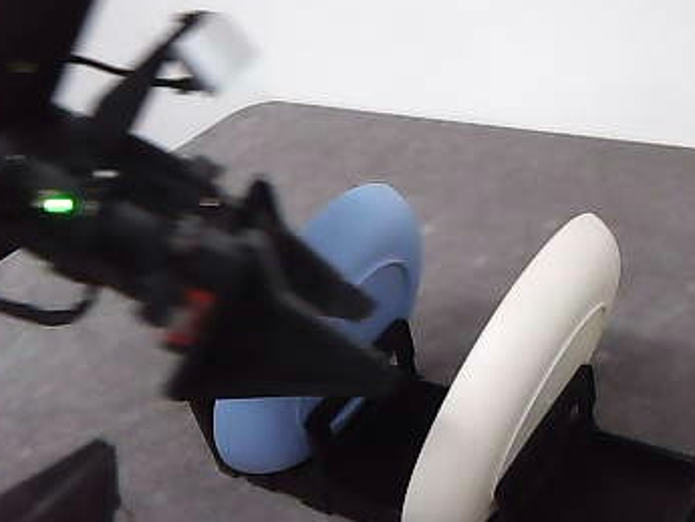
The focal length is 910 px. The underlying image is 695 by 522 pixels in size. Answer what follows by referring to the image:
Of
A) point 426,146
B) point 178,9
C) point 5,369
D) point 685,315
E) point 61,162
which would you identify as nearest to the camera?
point 61,162

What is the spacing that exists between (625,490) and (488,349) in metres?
0.181

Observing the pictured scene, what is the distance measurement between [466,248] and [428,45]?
28.1 centimetres

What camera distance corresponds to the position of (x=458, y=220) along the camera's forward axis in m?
0.833

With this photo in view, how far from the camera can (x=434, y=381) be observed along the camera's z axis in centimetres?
66.3

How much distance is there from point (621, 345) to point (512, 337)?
26.1 cm

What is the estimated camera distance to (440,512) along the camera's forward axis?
437 millimetres

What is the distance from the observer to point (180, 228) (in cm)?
36.2

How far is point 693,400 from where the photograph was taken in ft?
1.904

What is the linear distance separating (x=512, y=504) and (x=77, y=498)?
1.338 feet

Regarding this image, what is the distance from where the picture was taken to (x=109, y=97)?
369 millimetres

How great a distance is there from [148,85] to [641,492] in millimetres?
360

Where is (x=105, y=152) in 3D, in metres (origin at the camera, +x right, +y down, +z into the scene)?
(-0.095, -0.043, 0.365)

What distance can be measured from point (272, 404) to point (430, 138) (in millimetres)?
531

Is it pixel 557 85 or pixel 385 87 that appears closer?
pixel 557 85

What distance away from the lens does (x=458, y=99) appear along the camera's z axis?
98.2cm

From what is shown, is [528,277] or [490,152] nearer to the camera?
[528,277]

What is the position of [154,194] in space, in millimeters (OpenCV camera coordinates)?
(-78, -27, 373)

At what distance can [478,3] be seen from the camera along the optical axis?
895mm

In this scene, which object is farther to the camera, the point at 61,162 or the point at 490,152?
the point at 490,152

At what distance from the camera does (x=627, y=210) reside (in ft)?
2.534

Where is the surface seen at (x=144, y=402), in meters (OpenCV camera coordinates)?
(-0.160, 0.111, 0.734)

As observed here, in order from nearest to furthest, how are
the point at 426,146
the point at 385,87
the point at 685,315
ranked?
the point at 685,315 → the point at 426,146 → the point at 385,87
